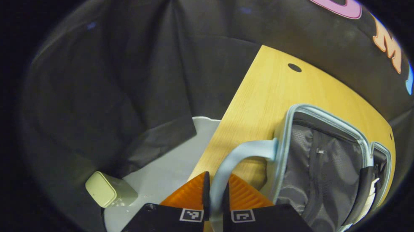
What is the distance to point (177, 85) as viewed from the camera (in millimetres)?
638

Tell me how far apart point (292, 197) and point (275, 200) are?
63mm

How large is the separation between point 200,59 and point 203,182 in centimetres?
60.3

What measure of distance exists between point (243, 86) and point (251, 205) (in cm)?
26.2

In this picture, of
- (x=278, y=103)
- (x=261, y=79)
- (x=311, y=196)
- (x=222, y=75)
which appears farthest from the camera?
(x=222, y=75)

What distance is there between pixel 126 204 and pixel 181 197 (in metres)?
0.780

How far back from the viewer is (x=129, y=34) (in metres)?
0.308

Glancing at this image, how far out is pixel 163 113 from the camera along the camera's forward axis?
2.307 ft

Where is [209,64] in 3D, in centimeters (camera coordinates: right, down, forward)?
(0.9, -28.0, 60.7)

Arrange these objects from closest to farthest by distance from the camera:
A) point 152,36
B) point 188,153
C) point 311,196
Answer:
point 311,196 → point 152,36 → point 188,153

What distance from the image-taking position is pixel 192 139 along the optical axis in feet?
2.891

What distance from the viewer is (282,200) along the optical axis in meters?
0.118

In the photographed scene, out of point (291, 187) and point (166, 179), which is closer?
point (291, 187)

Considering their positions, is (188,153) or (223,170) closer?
(223,170)

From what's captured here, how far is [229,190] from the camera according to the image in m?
0.096

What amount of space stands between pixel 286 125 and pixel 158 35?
1.698 ft

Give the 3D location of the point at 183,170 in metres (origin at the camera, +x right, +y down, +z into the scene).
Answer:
(-0.150, 0.375, 0.747)

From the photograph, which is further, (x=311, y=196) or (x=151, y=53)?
(x=151, y=53)

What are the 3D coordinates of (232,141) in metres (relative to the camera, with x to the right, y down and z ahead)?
(0.039, 0.045, 0.201)

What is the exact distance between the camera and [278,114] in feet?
0.783

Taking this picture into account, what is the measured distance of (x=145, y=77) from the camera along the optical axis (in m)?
0.493

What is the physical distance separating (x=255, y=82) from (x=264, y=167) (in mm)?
222

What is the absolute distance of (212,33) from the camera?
460 millimetres
